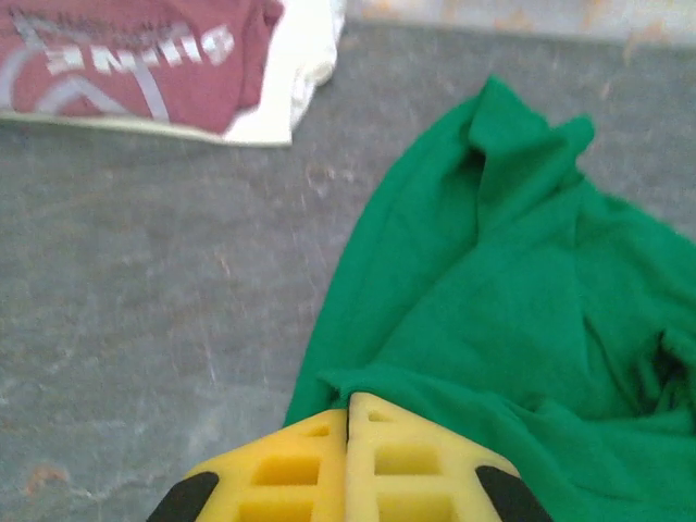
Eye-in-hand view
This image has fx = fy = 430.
Q: Need depth of the spot at (234, 386) from the camera. In centimetres, please.
A: 22.8
Q: So how far away from us is the spot at (246, 276) in this picture, in centimetres?
A: 26.4
Q: Compare the spot at (419, 429) with the spot at (249, 300): which one is closer to the camera?
A: spot at (419, 429)
Q: Is the spot at (162, 397) in excess of 10 cm from the lens? (Y/N)
A: Y
Q: How far does the camera sit from the spot at (463, 426), in centimetres?
A: 19.1
Q: quick q: the spot at (28, 462) under 10 cm from the cam? (Y/N)
A: N
Q: Distance from the spot at (246, 276) to the spot at (249, 300), in centimetres?
A: 1.7
Q: What's the length of the vector from the spot at (162, 397) to the spot at (419, 429), in centimetres?
A: 18.7
